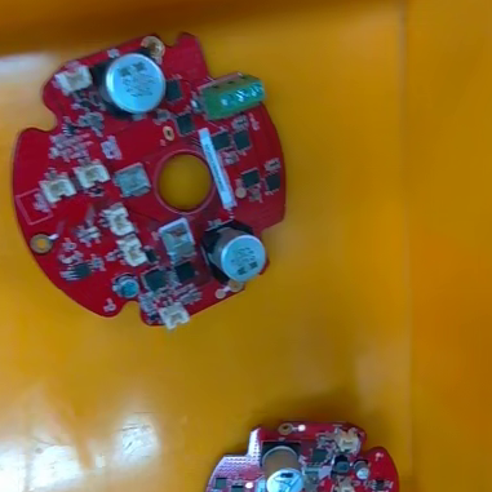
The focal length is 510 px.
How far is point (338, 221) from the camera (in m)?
0.20
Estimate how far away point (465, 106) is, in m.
0.16
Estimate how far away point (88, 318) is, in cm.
18.7
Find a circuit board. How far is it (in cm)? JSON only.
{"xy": [92, 204], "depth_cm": 15.9}
